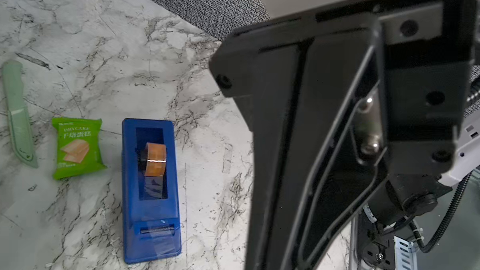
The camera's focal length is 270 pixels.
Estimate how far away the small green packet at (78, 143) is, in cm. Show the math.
True span ≈ 7.2 cm
Opposite edges: (78, 118), (80, 174)
Span in the image = sqrt((80 - 78)^2 + (174 - 118)^2) = 56 px
Distance = focal length * true span / span in the image = 270 * 7.2 / 56 = 34.7 cm
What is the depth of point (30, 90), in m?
0.354
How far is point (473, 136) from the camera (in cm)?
33.6
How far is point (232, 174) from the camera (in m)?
0.421
